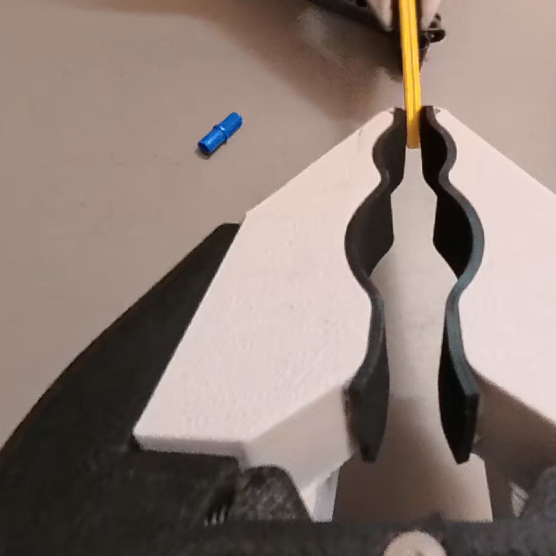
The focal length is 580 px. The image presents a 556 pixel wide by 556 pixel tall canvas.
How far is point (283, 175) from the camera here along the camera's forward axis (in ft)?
0.595

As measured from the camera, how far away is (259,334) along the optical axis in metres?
0.081

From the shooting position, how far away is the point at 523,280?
0.079 meters

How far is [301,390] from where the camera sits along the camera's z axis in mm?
74

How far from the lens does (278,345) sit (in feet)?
0.259

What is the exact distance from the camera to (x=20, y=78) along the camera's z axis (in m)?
0.191
